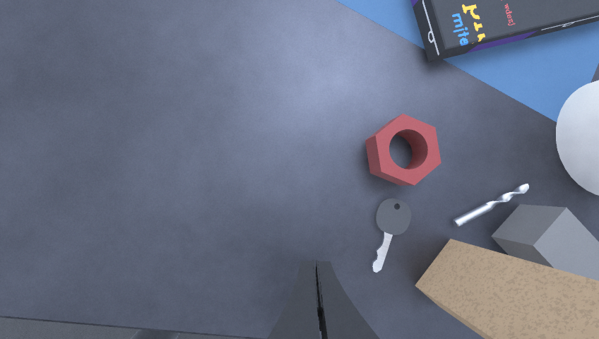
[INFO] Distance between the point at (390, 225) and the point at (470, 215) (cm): 5.5 centimetres
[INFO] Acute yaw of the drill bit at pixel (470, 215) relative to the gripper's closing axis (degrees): 25°
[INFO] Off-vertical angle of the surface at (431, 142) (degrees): 90°
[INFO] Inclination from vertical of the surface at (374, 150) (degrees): 0°
